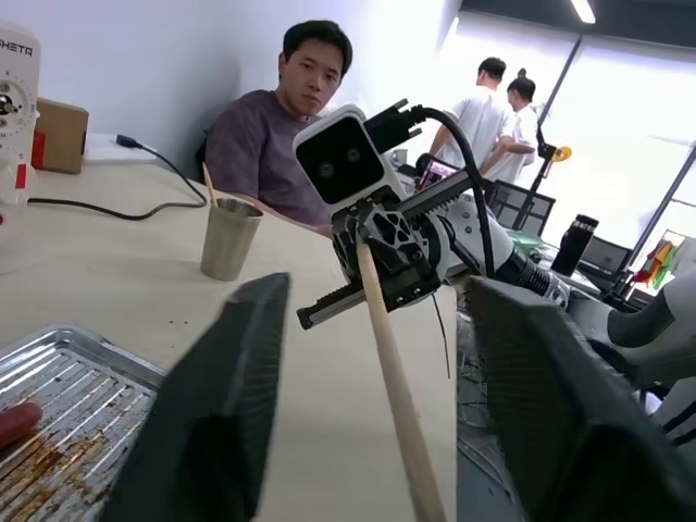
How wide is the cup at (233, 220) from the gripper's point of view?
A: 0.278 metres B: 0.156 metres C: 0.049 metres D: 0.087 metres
C
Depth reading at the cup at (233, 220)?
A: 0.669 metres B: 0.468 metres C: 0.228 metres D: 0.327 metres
B
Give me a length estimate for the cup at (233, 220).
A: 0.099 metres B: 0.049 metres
A
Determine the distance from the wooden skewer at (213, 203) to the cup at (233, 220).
0.030 metres.
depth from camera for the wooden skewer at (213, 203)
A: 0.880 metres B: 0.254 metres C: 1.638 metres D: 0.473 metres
D
